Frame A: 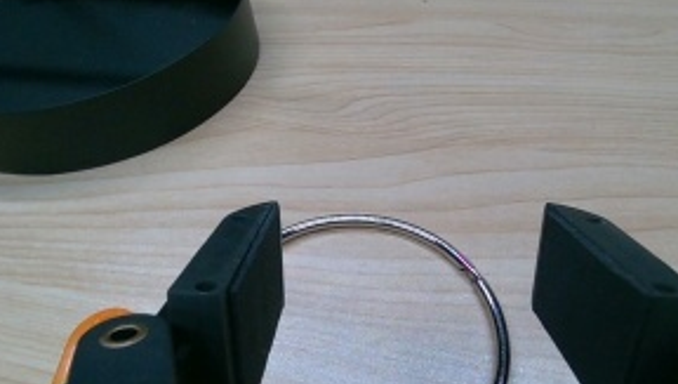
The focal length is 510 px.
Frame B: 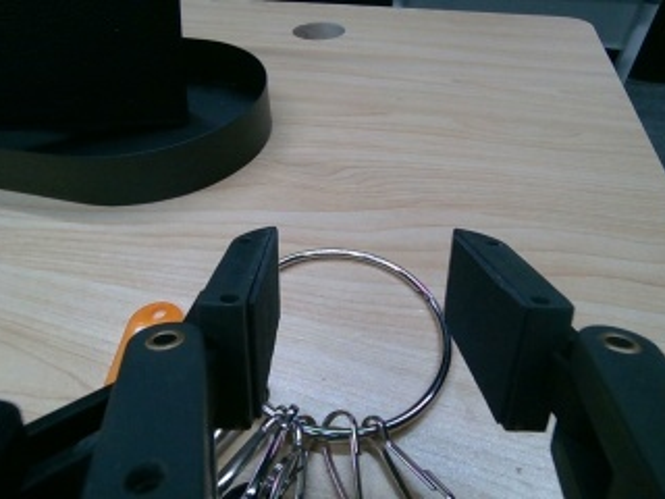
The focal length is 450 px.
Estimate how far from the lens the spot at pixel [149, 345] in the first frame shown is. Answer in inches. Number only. 2.5
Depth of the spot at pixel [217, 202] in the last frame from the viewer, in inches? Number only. 9.3
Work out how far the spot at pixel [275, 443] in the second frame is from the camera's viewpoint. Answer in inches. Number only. 5.4
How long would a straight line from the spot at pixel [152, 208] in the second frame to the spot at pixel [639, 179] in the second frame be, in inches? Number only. 10.3
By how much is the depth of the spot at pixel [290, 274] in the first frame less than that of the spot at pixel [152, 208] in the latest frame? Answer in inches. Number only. 2.8
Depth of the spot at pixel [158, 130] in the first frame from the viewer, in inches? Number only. 8.3
